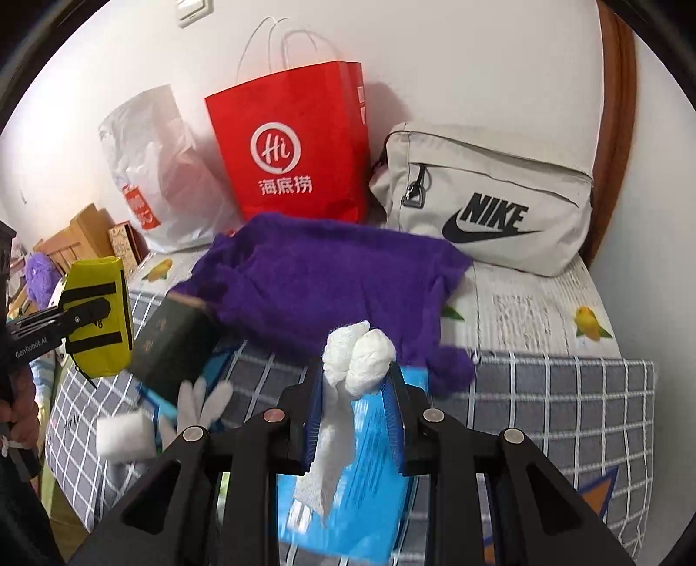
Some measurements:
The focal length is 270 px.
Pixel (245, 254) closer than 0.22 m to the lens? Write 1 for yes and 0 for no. 0
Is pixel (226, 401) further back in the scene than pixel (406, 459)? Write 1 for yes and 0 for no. 1
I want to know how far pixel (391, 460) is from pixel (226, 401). Straight line: 0.172 m.
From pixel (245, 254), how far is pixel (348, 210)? Roughly 0.181 m.
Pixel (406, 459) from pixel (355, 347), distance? Best guess: 0.052 m.
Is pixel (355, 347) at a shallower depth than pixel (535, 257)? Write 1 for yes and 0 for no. 1
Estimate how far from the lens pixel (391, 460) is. Pixel (391, 460) sits about 0.153 m away.
